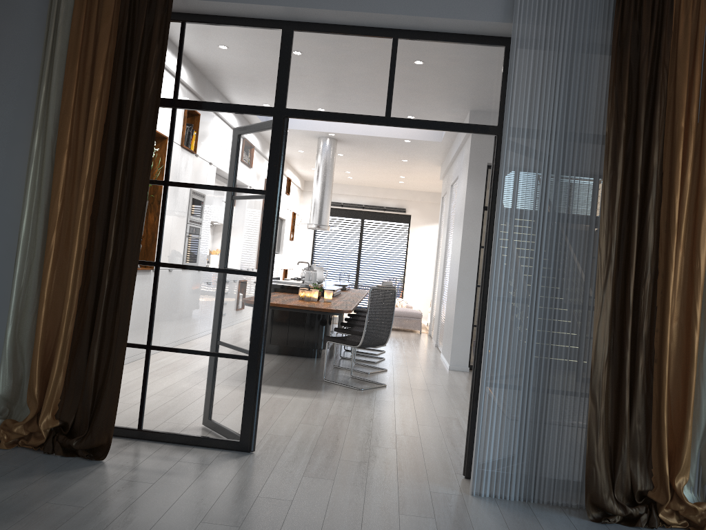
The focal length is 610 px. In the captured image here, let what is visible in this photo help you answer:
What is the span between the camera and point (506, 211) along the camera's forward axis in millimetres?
3492

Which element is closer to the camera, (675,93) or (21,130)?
(675,93)

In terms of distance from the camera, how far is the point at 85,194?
3.55 meters

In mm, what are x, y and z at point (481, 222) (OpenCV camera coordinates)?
(1658, -340, 7882)

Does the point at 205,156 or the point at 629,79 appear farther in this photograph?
the point at 205,156

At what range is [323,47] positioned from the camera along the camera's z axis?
3833 mm

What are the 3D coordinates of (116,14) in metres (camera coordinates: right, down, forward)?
(-1.41, -1.40, 3.65)

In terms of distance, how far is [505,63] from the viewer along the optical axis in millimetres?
3753

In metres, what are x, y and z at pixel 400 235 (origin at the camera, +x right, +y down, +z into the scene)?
(1.31, -0.36, 16.68)

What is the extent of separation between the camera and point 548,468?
3.40 metres

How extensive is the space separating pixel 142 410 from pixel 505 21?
10.6ft

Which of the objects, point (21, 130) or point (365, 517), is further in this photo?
point (21, 130)

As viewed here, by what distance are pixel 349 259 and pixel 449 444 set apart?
1226cm

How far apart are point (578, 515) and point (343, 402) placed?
248 centimetres

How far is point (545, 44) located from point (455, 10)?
55 cm

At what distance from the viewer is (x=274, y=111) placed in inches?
151

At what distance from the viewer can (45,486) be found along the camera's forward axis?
2970 millimetres

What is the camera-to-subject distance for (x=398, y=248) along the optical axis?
54.0 feet

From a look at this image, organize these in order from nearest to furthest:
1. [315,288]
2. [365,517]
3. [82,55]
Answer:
[365,517] < [82,55] < [315,288]

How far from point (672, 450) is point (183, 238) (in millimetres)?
3075

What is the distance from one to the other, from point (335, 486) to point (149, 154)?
6.98ft

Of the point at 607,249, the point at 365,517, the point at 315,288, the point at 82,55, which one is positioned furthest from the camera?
the point at 315,288

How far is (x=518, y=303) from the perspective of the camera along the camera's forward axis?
3457mm
